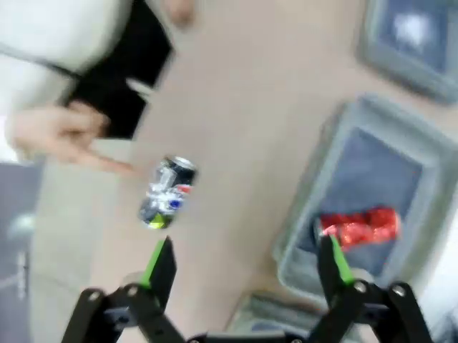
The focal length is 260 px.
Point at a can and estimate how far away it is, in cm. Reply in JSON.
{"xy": [167, 193], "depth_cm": 37.5}
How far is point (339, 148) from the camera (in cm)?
36.9
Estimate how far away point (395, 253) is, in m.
0.358
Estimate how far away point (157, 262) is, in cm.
11.6
